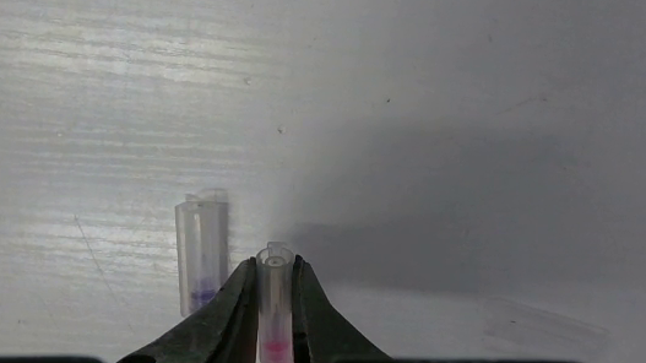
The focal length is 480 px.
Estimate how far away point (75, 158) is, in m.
0.16
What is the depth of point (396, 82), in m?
0.14
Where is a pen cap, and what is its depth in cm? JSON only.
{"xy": [202, 215], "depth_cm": 16.3}
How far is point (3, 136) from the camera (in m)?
0.16
